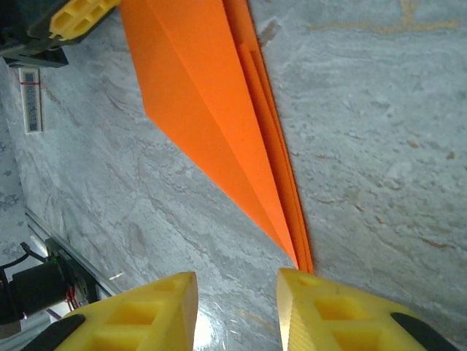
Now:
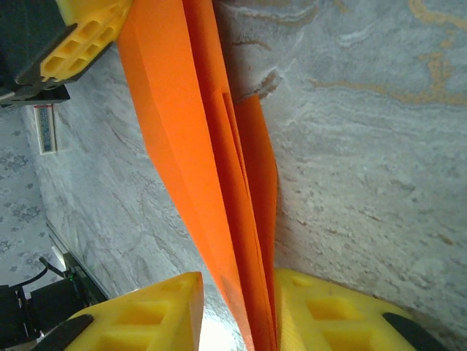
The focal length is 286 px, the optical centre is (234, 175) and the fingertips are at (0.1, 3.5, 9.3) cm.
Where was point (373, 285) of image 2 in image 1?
[356, 197]
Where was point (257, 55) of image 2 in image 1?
[258, 8]
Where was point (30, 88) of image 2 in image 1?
[38, 42]
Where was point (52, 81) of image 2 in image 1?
[57, 39]
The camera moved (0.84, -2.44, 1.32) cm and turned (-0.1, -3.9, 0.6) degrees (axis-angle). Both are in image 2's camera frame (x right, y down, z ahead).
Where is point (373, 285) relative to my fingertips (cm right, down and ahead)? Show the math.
Same point in image 1: (356, 197)
Lens distortion: small
With the camera's turn undone = (356, 197) rotated by (0.1, 3.9, -0.6) degrees = (380, 196)
Disparity in y = 196 - 285 = -89 px
Pixels from centre = 196 - 175 = 21 px
Depth = (focal length × move down - pixels from centre × move ahead) / disparity = (286 × (-2.44) - 21 × 1.32) / (-89) = (-697.84 - 27.72) / (-89) = -725.56 / (-89) = 8.2 cm
Right of the camera = (x - centre x) × depth / focal length = (373 - 234) × 8.2 / 286 = 4.0 cm
Down from the camera = (y - centre y) × depth / focal length = (285 - 175) × 8.2 / 286 = 3.2 cm
From the fingertips = (right, down, depth) - fingertips = (4.0, 3.2, 8.2) - (0.1, 3.5, 9.3) = (3.9, -0.3, -1.1) cm
Between the fingers? maybe
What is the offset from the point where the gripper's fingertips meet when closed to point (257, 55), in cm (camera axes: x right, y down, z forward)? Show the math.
Same point in image 1: (258, 8)
Lens distortion: small
With the camera's turn undone = (258, 8) rotated by (0.1, 3.9, -0.6) degrees = (276, 6)
Disparity in y = 6 - 55 = -49 px
Pixels from centre = 6 - 175 = -169 px
Depth = (focal length × move down - pixels from centre × move ahead) / disparity = (286 × (-2.44) - (-169) × 1.32) / (-49) = (-697.84 - (-223.08)) / (-49) = -474.76 / (-49) = 9.7 cm
Right of the camera = (x - centre x) × depth / focal length = (257 - 234) × 9.7 / 286 = 0.8 cm
Down from the camera = (y - centre y) × depth / focal length = (55 - 175) × 9.7 / 286 = -4.1 cm
From the fingertips = (right, down, depth) - fingertips = (0.8, -4.1, 9.7) - (0.1, 3.5, 9.3) = (0.7, -7.6, 0.4) cm
Between the fingers? no
